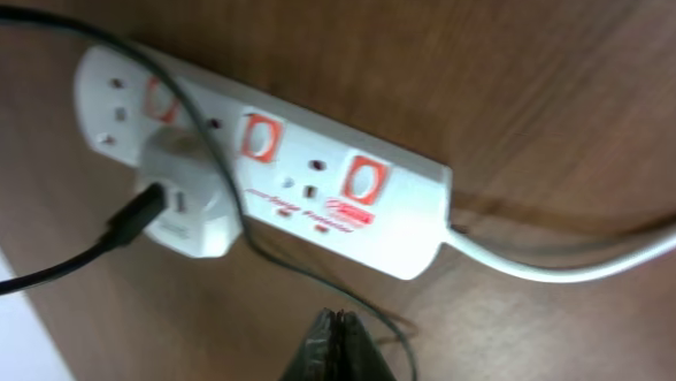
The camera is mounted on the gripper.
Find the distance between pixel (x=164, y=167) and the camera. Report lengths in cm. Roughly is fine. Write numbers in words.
Sixteen centimetres.
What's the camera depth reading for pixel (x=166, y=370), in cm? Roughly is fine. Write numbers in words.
Forty-eight centimetres.
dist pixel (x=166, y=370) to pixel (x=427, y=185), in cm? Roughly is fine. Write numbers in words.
Forty-seven centimetres.
